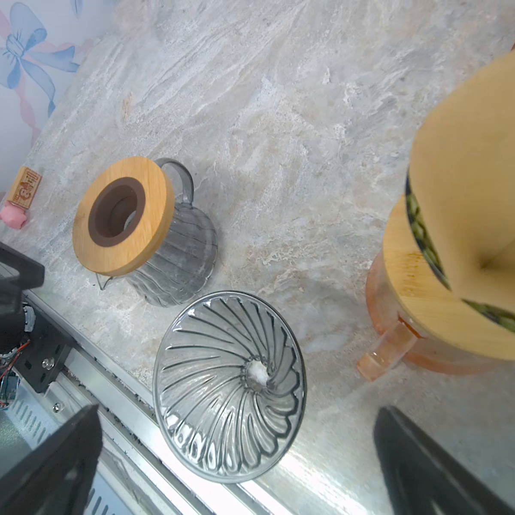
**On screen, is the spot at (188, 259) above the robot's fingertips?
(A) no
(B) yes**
(B)

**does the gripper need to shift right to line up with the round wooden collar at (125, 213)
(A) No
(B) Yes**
(A)

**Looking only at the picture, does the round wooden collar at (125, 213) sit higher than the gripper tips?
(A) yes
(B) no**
(A)

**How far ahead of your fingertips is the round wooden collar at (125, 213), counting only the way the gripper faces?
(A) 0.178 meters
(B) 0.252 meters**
(A)

